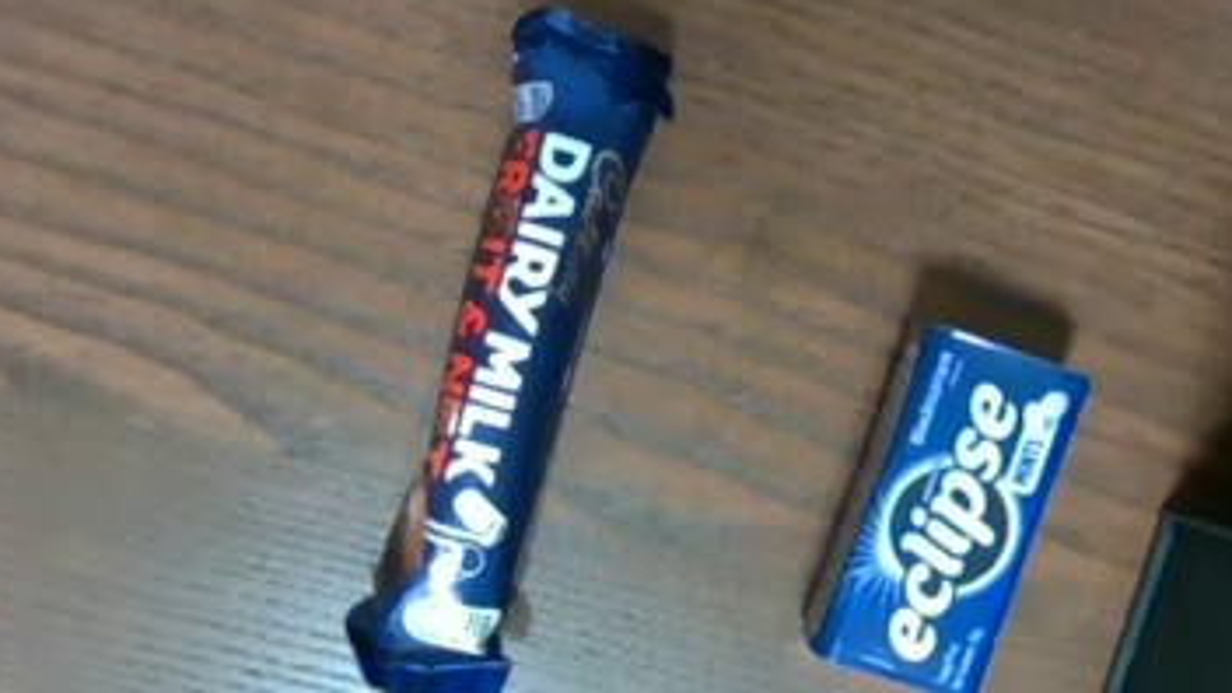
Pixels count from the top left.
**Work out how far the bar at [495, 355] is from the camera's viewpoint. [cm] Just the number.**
22.9

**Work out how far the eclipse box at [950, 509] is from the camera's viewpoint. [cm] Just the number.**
24.4

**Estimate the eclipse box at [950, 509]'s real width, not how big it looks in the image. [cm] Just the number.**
4.1

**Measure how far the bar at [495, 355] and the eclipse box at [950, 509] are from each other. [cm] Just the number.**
10.1

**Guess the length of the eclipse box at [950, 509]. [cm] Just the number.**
7.6

